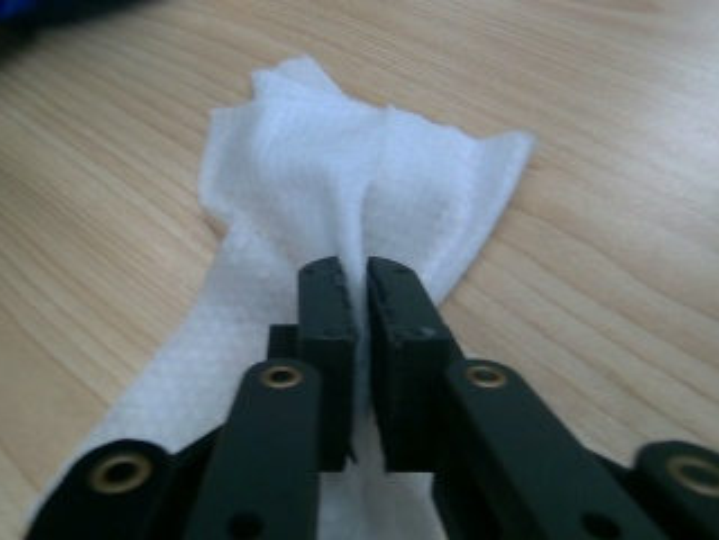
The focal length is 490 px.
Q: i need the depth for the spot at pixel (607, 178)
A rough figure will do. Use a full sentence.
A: The range from the camera to the spot at pixel (607, 178) is 142 millimeters.
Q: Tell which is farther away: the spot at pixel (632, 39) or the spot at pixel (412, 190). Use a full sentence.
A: Seen from the camera, of the spot at pixel (632, 39) and the spot at pixel (412, 190) the further one is the spot at pixel (632, 39).
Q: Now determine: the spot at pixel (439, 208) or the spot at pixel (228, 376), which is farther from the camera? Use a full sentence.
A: In this photo, of the spot at pixel (439, 208) and the spot at pixel (228, 376), the more distant one is the spot at pixel (439, 208).
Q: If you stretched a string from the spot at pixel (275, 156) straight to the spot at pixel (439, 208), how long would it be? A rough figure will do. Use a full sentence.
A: The 3D distance between the spot at pixel (275, 156) and the spot at pixel (439, 208) comes to 41 millimeters.
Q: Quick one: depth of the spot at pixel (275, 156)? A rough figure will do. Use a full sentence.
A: The spot at pixel (275, 156) lies at roughly 118 millimeters from the camera.
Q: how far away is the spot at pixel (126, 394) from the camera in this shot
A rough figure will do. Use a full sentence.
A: In this image, the depth of the spot at pixel (126, 394) is roughly 104 millimeters.
